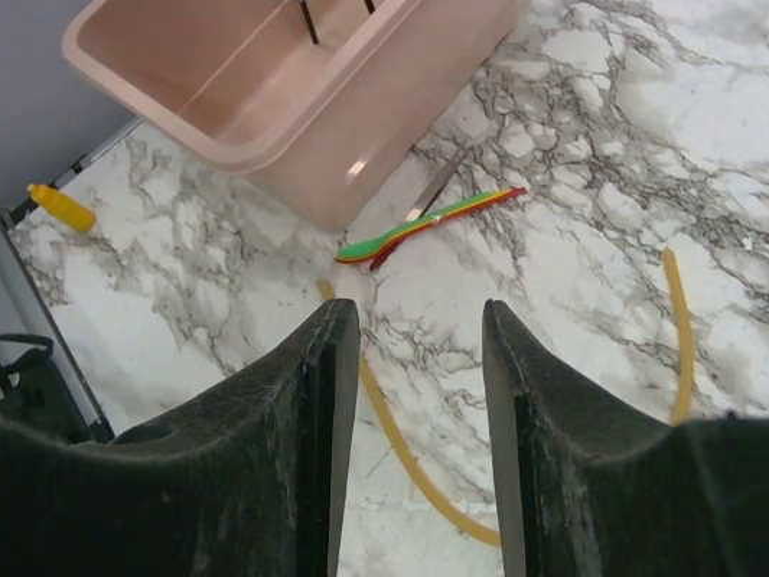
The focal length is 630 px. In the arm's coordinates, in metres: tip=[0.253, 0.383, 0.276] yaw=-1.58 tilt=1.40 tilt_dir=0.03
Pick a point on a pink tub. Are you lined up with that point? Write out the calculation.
Pink tub: at (303, 114)
Spot straight below the gripper: (530, 478)
Offset right in the image ≈ -0.096 m
Offset up in the image ≈ 0.168 m
Image right, in the arm's axes = (cos(yaw), sin(yaw)) = (cos(-1.58), sin(-1.58)) = (-0.009, -1.000)
Image up, in the arm's axes = (-sin(yaw), cos(yaw)) = (1.000, -0.009)
Move = offset right × image right + offset up × image up = -0.096 × (-0.009, -1.000) + 0.168 × (1.000, -0.009) = (0.169, 0.094) m
New position = tip + move = (0.253, 0.383) + (0.169, 0.094) = (0.422, 0.477) m
Length of the move = √(0.169² + 0.094²) = 0.193 m
Lined up (within 0.02 m)? 0.193 ≥ 0.02, so no
